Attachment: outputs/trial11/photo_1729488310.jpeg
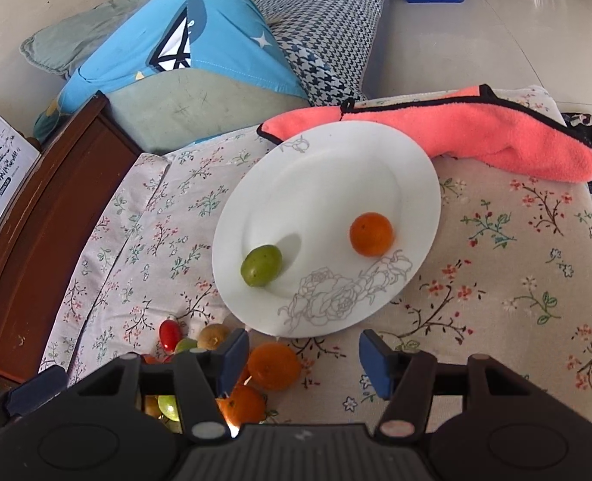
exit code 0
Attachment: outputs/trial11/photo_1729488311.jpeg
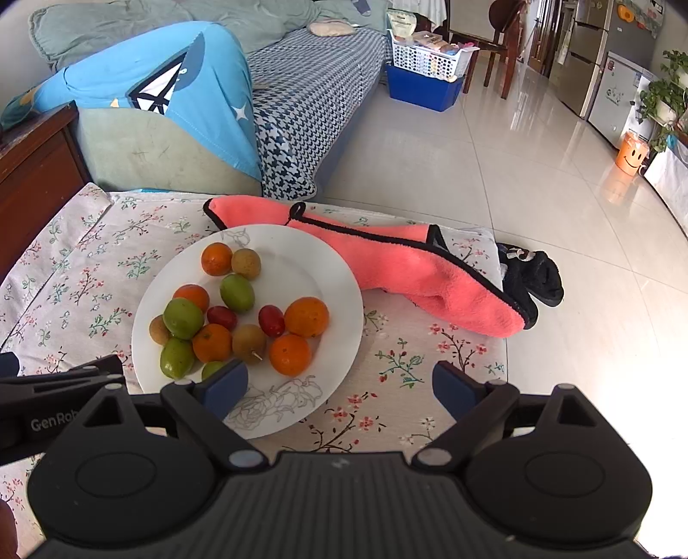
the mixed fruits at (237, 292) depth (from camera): 25 centimetres.
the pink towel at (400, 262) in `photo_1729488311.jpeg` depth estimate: 26 centimetres.
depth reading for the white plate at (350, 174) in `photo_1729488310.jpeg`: 27 centimetres.
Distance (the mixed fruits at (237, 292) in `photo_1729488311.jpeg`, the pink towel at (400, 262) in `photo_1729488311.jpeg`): 13 centimetres.
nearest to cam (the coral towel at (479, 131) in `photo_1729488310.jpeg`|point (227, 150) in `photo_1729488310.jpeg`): The coral towel at (479, 131) in `photo_1729488310.jpeg`.
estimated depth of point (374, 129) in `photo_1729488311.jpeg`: 123 centimetres.
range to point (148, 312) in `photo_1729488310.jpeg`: 31 centimetres.
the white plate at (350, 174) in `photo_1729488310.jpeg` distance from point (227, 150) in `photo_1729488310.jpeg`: 22 centimetres.
